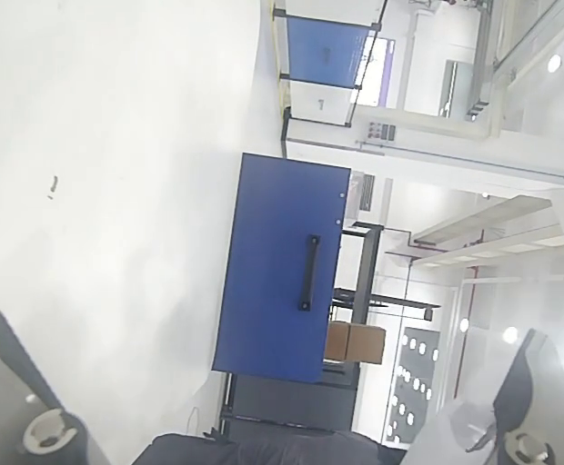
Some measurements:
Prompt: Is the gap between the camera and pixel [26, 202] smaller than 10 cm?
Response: No

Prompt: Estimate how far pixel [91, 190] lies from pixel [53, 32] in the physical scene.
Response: 8.0 cm

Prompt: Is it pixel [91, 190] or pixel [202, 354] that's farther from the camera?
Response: Pixel [202, 354]

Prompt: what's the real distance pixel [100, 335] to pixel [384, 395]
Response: 665.3 cm

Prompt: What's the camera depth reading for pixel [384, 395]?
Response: 626.2 cm

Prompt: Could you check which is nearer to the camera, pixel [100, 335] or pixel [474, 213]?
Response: Pixel [100, 335]

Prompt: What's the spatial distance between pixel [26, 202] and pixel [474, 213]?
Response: 738.5 cm

